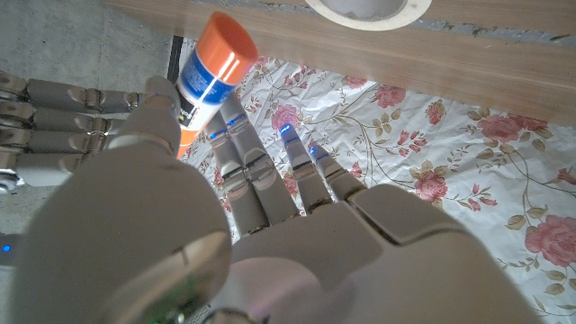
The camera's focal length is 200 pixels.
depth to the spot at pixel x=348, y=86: 50.2 centimetres.
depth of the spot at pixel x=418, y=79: 37.1 centimetres.
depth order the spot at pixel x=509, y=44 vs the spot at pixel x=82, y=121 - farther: The spot at pixel x=509, y=44.
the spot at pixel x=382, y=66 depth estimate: 37.0 centimetres.
